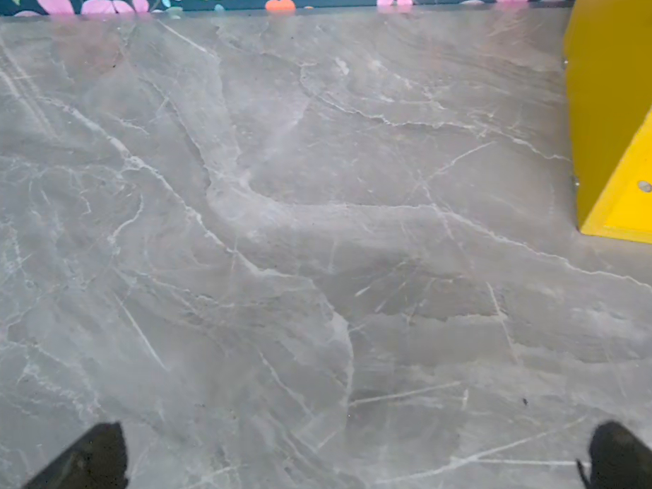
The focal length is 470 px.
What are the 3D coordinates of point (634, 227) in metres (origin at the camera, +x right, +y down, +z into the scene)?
(0.206, -0.011, 0.302)

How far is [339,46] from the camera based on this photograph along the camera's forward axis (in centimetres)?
43.7

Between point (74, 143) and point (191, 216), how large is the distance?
0.137 m

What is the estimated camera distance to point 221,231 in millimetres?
349

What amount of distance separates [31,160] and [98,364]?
0.192 meters

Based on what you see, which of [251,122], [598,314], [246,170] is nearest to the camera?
[598,314]

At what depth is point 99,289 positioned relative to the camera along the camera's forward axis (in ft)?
1.102

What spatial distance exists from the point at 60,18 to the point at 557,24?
20.65 inches

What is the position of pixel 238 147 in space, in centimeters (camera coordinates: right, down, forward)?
(-7.1, -7.6, 38.6)

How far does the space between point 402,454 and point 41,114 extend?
1.305ft

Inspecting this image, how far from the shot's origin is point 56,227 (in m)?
0.365

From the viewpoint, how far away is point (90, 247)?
353 millimetres

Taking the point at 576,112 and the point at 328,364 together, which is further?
the point at 576,112

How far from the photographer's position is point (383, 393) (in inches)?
11.11

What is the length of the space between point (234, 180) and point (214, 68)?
0.133 metres

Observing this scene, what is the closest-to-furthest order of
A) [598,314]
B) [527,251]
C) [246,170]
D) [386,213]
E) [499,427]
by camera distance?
1. [499,427]
2. [598,314]
3. [527,251]
4. [386,213]
5. [246,170]

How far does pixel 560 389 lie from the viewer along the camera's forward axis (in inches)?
10.69

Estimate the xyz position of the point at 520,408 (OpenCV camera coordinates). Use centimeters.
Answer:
(10.9, 8.4, 27.0)

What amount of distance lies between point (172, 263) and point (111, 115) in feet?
0.539

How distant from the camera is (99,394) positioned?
0.301 metres

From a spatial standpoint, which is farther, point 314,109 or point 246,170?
point 314,109

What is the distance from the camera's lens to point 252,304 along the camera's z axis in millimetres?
318

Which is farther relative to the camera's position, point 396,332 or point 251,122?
point 251,122
